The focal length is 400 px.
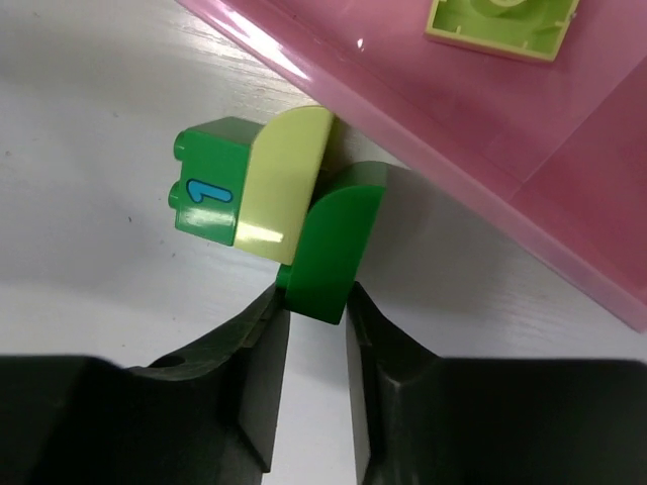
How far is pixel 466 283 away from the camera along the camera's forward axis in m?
0.146

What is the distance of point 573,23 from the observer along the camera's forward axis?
0.108m

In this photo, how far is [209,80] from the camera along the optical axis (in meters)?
0.133

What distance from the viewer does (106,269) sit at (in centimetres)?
16.9

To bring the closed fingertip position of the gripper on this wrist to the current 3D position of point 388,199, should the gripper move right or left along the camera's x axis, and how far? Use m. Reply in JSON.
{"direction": "right", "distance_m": 0.025}

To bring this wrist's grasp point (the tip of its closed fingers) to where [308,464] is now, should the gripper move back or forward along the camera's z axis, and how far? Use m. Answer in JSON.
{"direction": "forward", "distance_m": 0.046}

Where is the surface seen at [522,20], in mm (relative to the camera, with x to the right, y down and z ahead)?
(45, -52, 93)

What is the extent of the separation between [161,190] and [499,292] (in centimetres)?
13.3

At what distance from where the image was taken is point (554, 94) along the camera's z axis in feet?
0.380

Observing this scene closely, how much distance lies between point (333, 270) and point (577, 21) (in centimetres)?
9.7

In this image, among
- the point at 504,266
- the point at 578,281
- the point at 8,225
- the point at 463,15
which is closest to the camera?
the point at 578,281

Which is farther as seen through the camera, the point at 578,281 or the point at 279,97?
the point at 279,97

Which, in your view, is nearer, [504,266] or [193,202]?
[193,202]

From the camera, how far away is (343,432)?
184 mm

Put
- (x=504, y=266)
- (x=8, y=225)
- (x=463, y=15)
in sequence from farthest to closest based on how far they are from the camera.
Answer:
(x=8, y=225) > (x=504, y=266) > (x=463, y=15)

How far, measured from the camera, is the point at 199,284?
0.540 feet

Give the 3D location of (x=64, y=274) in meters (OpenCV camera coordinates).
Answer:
(-0.119, 0.015, 0.174)

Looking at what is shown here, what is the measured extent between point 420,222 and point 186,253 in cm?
9.3

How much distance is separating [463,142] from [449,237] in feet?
0.111

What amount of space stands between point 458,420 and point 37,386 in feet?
0.113

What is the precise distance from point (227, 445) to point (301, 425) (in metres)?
0.130

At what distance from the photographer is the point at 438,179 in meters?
0.060

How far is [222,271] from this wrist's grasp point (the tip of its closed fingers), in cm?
4.1

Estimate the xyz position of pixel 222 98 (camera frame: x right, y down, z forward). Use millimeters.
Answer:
(-37, -48, 134)

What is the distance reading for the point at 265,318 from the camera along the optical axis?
0.343 ft

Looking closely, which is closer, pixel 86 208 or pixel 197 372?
pixel 197 372

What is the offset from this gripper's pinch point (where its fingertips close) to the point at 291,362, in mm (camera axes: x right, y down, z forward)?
(-12, 34, 23)
